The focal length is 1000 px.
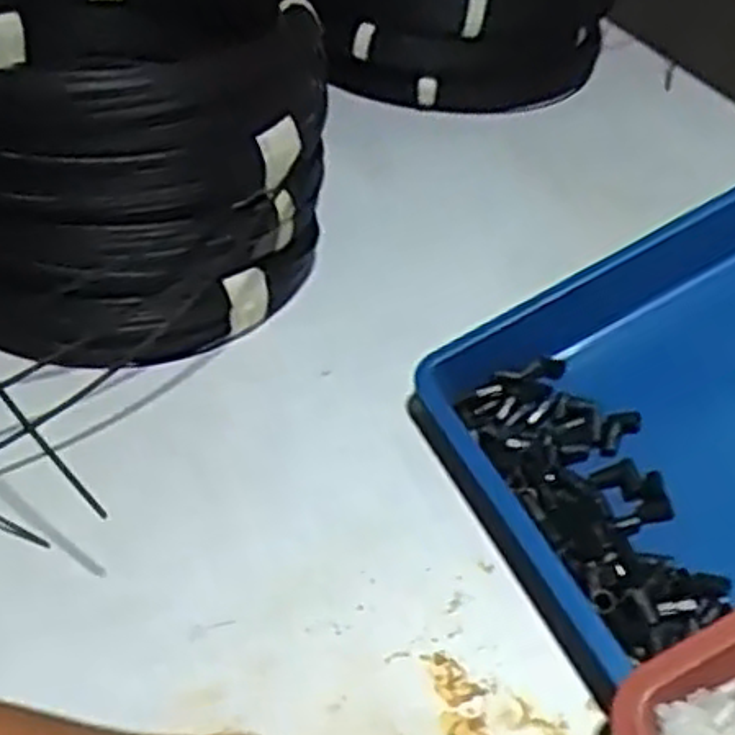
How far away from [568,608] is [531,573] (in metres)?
0.029

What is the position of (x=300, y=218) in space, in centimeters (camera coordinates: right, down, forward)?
(-4.2, -9.2, 61.9)

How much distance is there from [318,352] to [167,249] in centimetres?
11.6

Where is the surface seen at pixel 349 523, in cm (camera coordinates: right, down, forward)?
(-0.9, 8.0, 51.2)

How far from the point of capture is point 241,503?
515mm

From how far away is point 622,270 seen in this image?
1.894 feet

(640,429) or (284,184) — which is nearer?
(640,429)

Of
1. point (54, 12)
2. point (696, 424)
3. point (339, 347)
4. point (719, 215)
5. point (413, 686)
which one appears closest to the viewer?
point (413, 686)

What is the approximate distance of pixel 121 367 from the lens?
582 millimetres

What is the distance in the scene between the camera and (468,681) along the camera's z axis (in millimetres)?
435

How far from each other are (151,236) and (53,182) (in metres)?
0.061

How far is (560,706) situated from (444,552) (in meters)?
0.096

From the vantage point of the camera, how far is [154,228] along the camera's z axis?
0.558m

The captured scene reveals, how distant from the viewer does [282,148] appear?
0.579 m

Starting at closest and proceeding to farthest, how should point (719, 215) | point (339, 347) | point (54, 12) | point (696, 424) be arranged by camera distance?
point (696, 424), point (719, 215), point (339, 347), point (54, 12)

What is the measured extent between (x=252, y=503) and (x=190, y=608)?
0.255ft

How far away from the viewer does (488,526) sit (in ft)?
1.640

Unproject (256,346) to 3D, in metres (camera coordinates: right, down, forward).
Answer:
(-0.070, -0.013, 0.626)

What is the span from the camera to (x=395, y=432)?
57.1 cm

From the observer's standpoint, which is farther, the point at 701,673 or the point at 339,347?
the point at 339,347

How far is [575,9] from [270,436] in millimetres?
515

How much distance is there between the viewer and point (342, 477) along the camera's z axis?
540 millimetres

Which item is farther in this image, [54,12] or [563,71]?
[563,71]
